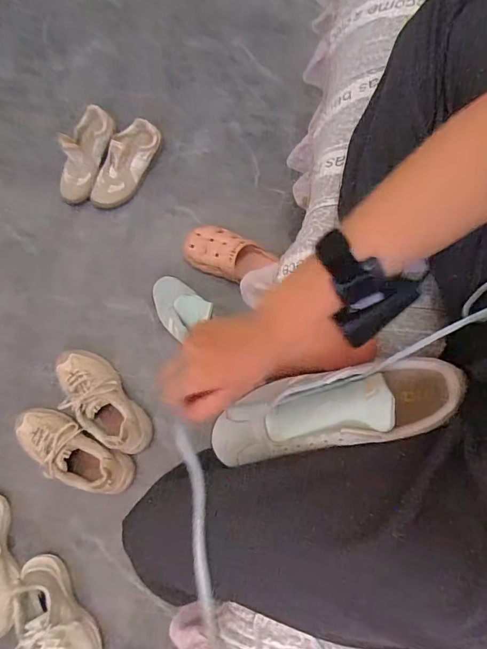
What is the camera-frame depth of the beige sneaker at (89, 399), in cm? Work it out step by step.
Edges: (58, 362), (149, 445)
Real size across the view ~ 25.1 cm
Apparent size = sqrt((149 - 58)**2 + (445 - 362)**2) = 123 px
Focal length ~ 420 px
Depth = focal length * real size / apparent size = 420 * 25.1 / 123 = 85.7 cm
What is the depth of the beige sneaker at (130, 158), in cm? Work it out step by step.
Edges: (147, 120), (99, 208)
Real size across the view ~ 23.3 cm
Apparent size = sqrt((147 - 99)**2 + (208 - 120)**2) = 100 px
Depth = focal length * real size / apparent size = 420 * 23.3 / 100 = 97.9 cm
